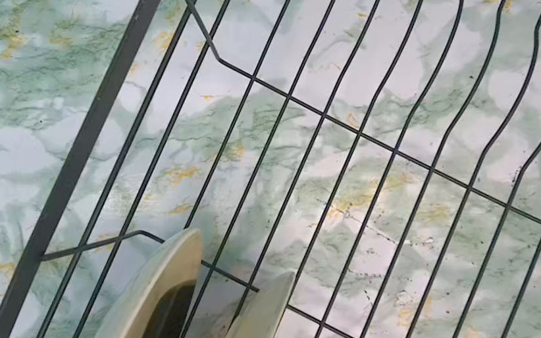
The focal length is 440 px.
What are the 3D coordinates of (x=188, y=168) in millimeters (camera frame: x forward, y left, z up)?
(311, 58, 1)

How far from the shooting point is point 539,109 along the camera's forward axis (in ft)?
1.051

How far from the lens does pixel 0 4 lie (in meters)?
0.311

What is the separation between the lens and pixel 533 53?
0.320 m

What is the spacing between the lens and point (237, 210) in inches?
12.13

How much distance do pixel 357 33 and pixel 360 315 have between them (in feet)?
0.604

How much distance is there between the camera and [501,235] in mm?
317

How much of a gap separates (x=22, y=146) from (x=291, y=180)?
7.76 inches

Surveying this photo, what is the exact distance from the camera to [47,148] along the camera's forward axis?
1.014 feet

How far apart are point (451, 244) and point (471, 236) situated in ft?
0.047

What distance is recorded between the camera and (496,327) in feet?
1.037

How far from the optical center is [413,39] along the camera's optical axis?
31.7 centimetres

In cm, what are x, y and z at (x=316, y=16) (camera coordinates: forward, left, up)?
(31.6, -3.2, 10.3)

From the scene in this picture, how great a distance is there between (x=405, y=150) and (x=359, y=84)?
5.3 cm

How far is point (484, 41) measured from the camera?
12.57 inches

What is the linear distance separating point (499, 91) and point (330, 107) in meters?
0.116

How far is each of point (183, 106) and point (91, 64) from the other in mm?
74

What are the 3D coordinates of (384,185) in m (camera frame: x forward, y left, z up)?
(0.315, -0.078, -0.009)
